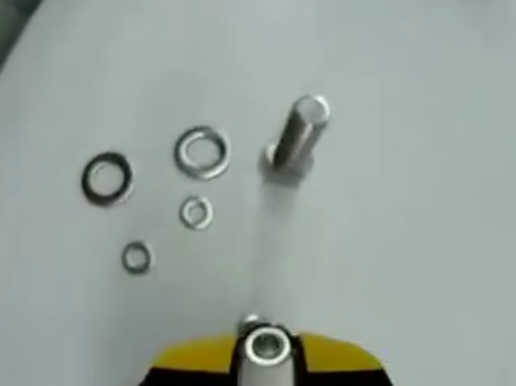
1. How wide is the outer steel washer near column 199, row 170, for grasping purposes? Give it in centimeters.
3.4 centimeters
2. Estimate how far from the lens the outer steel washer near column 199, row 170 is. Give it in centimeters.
21.1 centimeters
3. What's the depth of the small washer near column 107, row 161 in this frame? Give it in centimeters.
20.6 centimeters
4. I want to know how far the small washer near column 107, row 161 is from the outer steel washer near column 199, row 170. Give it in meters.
0.060 meters
